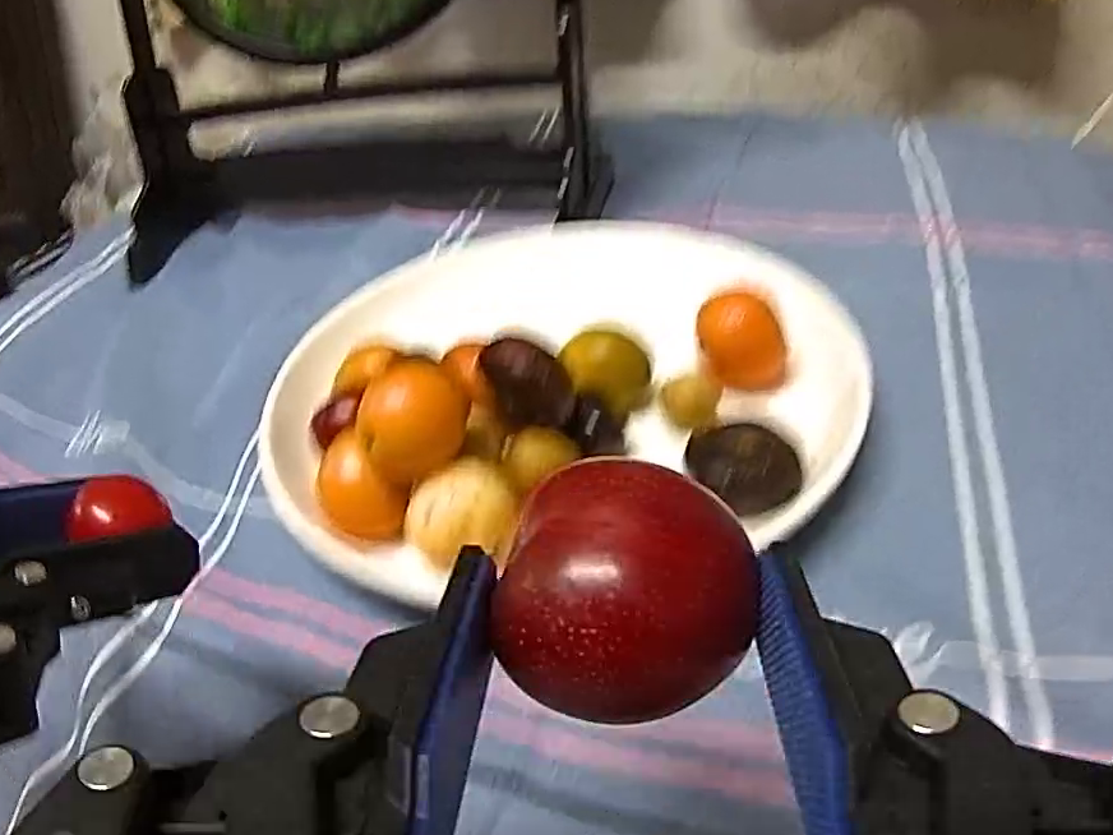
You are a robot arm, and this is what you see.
- To remove the small red tomato near [114, 504] from the shot by discarding one half, right or left, which half goes? Format: JSON
- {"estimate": "left"}
- Switching sharp focus from the small red tomato near [114, 504] to the red fruit near [624, 596], should the focus distance move farther or nearer? Format: JSON
- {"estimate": "nearer"}
- Would the small red tomato near [114, 504] need a longer hook than the red fruit near [624, 596] to pull it in to the camera? Format: JSON
- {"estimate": "yes"}
- To line the small red tomato near [114, 504] up vertically with the red fruit near [624, 596] in the picture, must the small red tomato near [114, 504] slide to the left? Format: JSON
- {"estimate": "no"}
